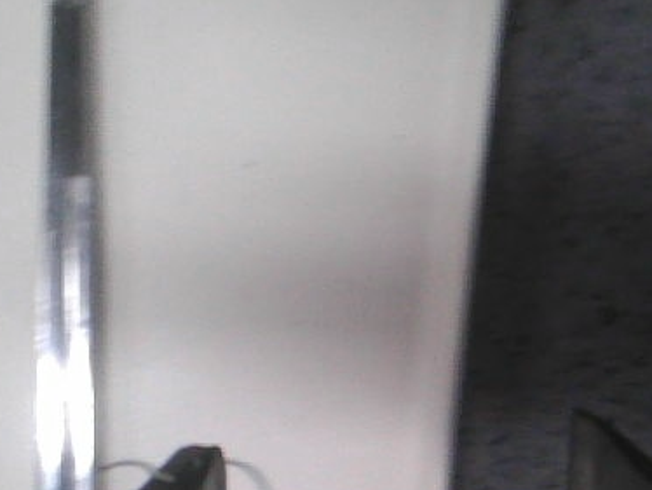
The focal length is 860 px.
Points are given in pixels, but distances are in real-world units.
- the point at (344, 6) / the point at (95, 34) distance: 0.05 meters.
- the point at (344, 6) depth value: 0.19 meters.
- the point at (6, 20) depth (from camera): 0.19 meters.
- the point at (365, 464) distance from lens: 0.20 meters.
